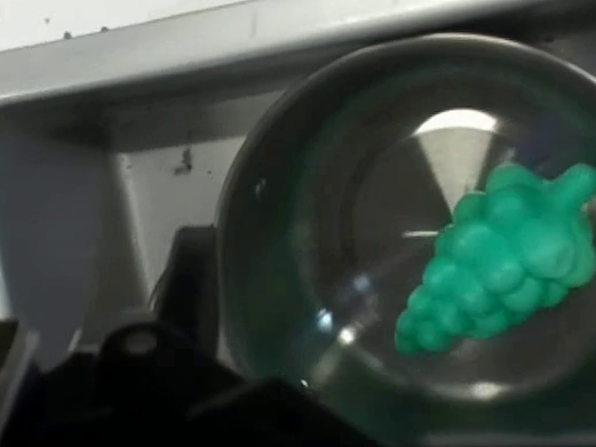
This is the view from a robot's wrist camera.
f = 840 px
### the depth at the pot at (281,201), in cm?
26.1 cm

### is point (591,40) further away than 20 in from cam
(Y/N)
N

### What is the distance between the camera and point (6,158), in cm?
26.0 cm

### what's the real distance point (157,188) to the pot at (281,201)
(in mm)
68 mm

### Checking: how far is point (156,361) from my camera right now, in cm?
11.2 cm

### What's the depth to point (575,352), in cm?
24.8 cm

